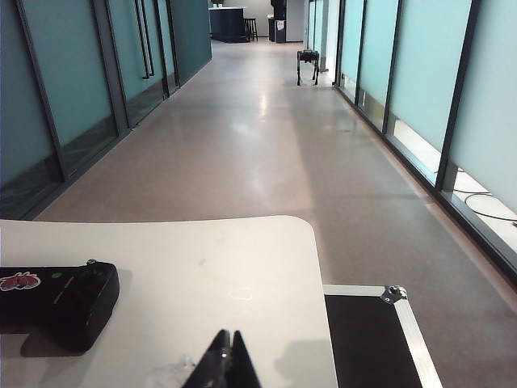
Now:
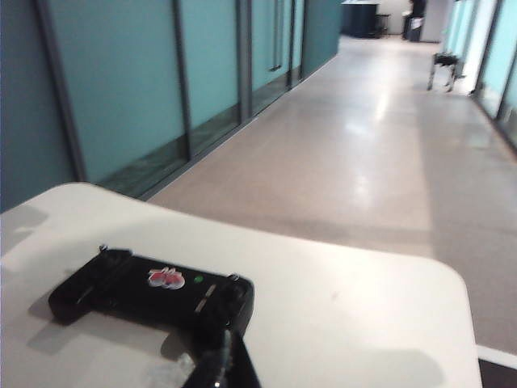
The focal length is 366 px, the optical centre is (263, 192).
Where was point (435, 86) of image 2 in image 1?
[303, 80]
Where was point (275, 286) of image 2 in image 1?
[144, 267]
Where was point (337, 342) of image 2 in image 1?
[203, 299]
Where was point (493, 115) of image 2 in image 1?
[353, 100]
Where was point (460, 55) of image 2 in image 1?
[319, 51]
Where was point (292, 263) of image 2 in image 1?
[161, 244]
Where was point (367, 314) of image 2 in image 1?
[231, 271]
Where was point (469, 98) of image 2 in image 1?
[333, 88]
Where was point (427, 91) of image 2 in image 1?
[297, 86]
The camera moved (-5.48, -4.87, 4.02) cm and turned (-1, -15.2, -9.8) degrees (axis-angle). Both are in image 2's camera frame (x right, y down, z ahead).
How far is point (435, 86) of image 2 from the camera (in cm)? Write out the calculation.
In image 1: (303, 80)
Lens distortion: small
Corrected for the turn = (303, 80) rotated by (1, 15.2, 9.8) degrees = (428, 82)
Parallax in x = 428 − 435 = -7 px, too small to triangulate
Depth by eye ≈ 507.4 cm
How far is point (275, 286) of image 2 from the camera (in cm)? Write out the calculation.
In image 1: (144, 267)
Lens distortion: small
Corrected for the turn = (144, 267) rotated by (1, 15.2, 9.8) degrees = (235, 245)
Parallax in y = 245 − 286 = -41 px
Pixels from centre = 245 − 192 = 53 px
Depth = (focal length × move down − pixels from centre × move ahead) / parallax = (366 × (-4.87) − 53 × 4.02) / (-41) = (-1782.42 − 213.06) / (-41) = -1995.48 / (-41) = 48.7 cm
